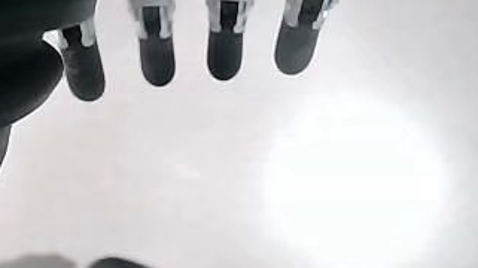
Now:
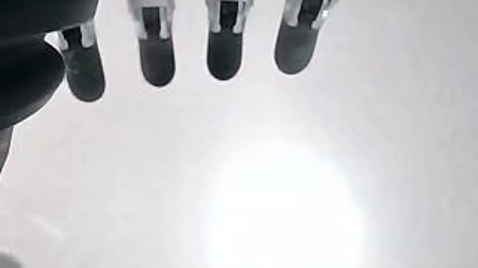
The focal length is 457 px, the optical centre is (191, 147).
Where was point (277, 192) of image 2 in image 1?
[367, 135]
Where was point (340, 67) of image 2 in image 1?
[417, 2]
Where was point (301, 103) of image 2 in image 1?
[381, 44]
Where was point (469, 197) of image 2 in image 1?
out of view
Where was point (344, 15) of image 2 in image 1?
out of view
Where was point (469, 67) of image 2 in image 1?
out of view
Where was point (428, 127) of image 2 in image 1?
out of view
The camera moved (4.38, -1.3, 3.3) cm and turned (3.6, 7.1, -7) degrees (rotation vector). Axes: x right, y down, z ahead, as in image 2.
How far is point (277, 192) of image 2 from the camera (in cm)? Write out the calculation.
Match in image 1: (367, 135)
Lens distortion: small
Corrected for the turn = (367, 135) rotated by (-3.6, -7.1, 7) degrees = (303, 181)
Parallax in x = 303 − 277 = 26 px
Pixels from centre = 303 − 191 = 112 px
Depth = (focal length × move right − pixels from centre × move ahead) / parallax = (457 × 4.38 − 112 × 3.3) / 26 = (2001.66 − 369.6) / 26 = 1632.06 / 26 = 62.8 cm
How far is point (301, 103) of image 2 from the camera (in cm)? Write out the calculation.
Match in image 1: (381, 44)
Lens distortion: small
Corrected for the turn = (381, 44) rotated by (-3.6, -7.1, 7) degrees = (325, 97)
Parallax in x = 325 − 301 = 24 px
Pixels from centre = 325 − 191 = 134 px
Depth = (focal length × move right − pixels from centre × move ahead) / parallax = (457 × 4.38 − 134 × 3.3) / 24 = (2001.66 − 442.2) / 24 = 1559.46 / 24 = 65.0 cm
